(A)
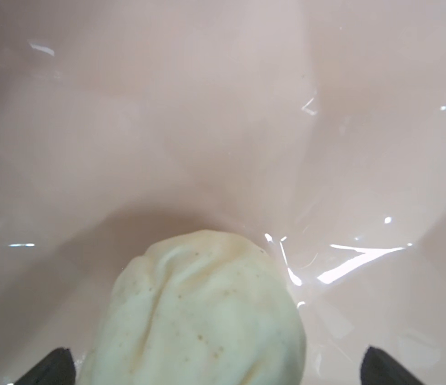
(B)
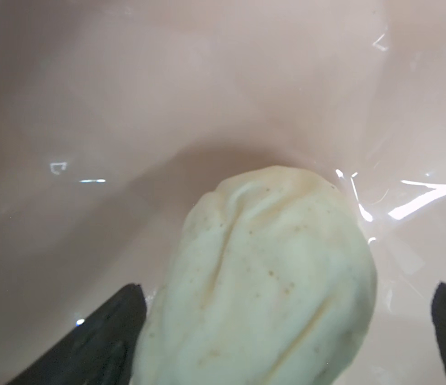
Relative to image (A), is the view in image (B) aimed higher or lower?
lower
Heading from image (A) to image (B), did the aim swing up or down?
down
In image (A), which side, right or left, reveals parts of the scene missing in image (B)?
right
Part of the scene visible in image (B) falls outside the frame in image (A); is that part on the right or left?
left
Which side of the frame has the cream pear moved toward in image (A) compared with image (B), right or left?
left
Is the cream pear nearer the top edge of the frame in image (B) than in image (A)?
yes
